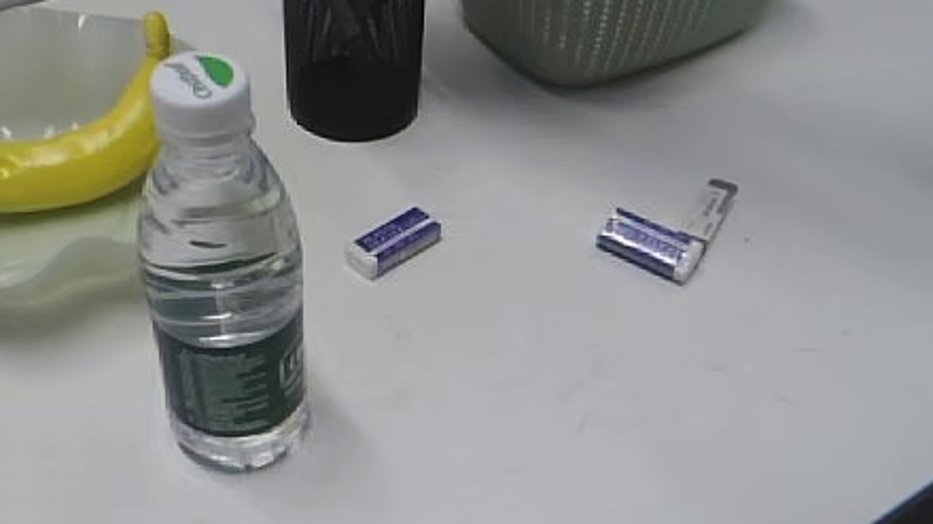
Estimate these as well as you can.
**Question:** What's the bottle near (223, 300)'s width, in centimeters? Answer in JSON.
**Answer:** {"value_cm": 5.7}

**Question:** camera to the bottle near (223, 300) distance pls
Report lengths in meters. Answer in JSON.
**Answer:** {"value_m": 0.366}

